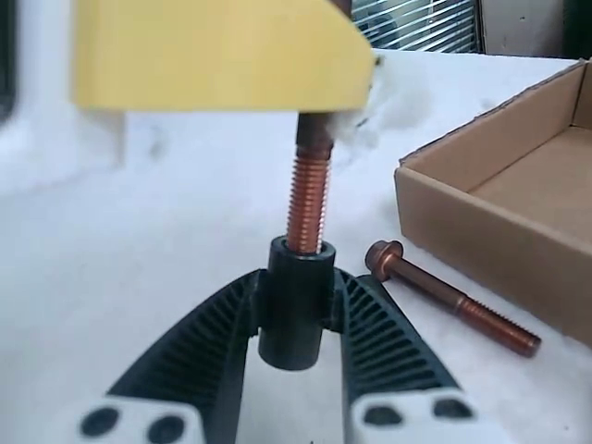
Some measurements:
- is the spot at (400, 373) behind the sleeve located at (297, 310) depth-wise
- No.
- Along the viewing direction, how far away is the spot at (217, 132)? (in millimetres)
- About 368 millimetres.
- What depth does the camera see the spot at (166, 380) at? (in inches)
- About 3.3 inches.
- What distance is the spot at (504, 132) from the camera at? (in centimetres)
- About 23.8 centimetres.
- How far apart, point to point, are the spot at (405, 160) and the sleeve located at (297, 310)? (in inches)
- About 4.5 inches.
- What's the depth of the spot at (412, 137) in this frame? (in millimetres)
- About 305 millimetres.
